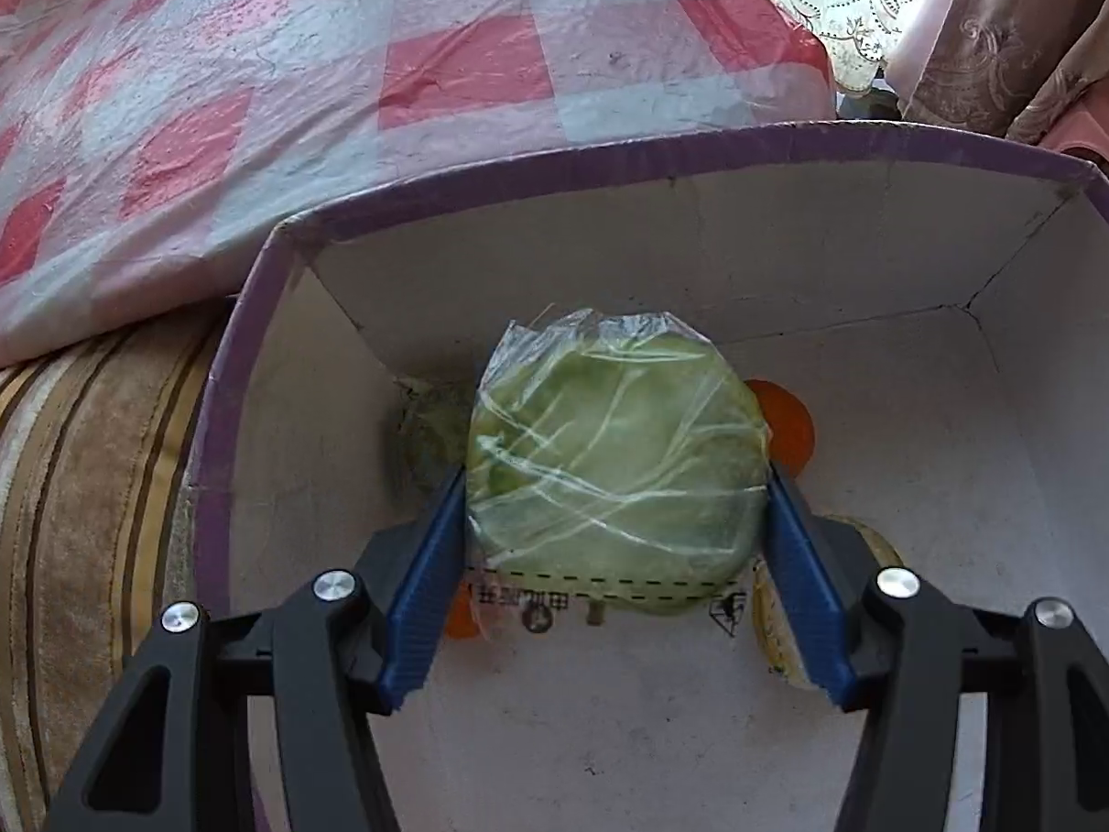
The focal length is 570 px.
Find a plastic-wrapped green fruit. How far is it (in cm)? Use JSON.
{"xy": [617, 461], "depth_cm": 10.5}
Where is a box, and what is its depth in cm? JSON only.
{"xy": [713, 145], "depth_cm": 15.5}
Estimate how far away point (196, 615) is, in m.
0.061
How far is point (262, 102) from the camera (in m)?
0.168
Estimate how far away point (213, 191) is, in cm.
14.6
